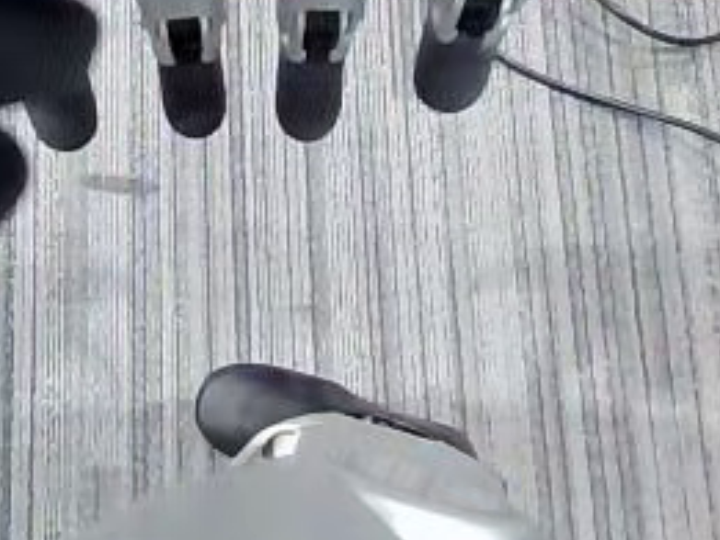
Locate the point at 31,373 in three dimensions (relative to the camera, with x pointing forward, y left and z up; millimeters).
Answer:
(576, 223, -73)

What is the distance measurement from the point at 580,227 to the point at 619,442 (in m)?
0.138

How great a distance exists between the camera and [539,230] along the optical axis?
24.39 inches

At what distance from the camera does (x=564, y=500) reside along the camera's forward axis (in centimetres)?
61.5

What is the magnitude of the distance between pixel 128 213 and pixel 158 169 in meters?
0.038

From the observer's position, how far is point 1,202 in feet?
0.262

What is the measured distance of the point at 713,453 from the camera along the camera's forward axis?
0.625 metres

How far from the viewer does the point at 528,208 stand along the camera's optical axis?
61.9 centimetres

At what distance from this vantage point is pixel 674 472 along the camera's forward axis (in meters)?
0.623

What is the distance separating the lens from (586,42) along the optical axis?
63.8 centimetres

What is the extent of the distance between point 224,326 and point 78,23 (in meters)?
0.528

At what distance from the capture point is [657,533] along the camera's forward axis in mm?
623

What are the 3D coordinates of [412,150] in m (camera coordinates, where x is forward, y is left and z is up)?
(0.615, -0.035, 0.083)

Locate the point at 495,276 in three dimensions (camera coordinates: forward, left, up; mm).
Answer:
(616, -86, -3)

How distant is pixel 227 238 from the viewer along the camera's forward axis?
59.9 cm

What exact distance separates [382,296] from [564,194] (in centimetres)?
13.8

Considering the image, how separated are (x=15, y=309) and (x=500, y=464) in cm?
33.6

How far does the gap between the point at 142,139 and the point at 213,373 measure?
0.168 meters
